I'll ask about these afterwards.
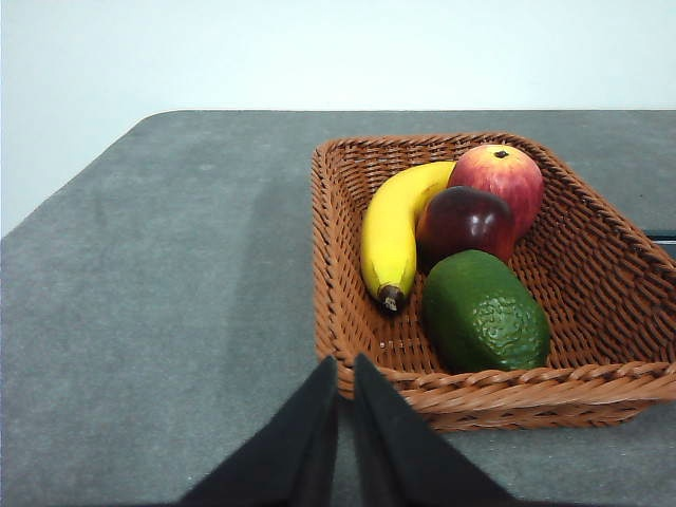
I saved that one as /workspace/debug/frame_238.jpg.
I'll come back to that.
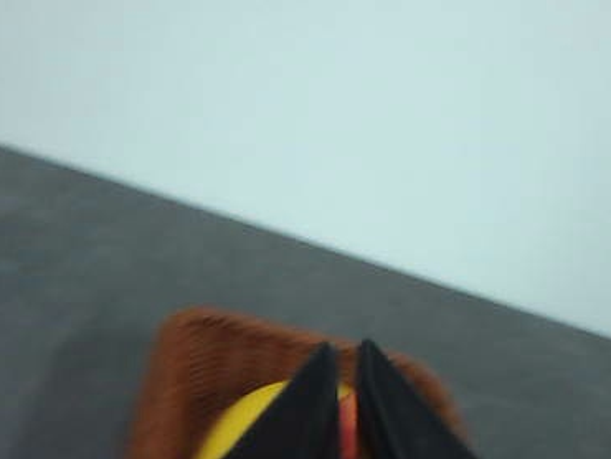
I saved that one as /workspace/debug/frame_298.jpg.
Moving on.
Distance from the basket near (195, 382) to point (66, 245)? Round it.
About 0.22 m apart.
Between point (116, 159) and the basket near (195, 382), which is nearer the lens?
The basket near (195, 382) is in front.
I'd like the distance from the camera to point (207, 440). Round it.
About 0.42 m.
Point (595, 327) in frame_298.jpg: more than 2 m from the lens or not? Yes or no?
No.
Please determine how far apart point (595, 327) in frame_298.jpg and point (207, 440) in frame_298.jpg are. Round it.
About 0.59 m.
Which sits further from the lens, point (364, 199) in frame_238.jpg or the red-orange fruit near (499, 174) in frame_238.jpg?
Point (364, 199) in frame_238.jpg.
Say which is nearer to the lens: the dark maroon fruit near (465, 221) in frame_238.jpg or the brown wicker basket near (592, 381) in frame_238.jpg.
Looks like the brown wicker basket.
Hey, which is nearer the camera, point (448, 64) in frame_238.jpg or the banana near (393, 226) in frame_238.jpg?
The banana near (393, 226) in frame_238.jpg is nearer the lens.
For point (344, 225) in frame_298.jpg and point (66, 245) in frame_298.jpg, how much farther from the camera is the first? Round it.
0.16 m, approximately.
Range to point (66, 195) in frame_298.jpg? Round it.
Estimated at 0.73 m.
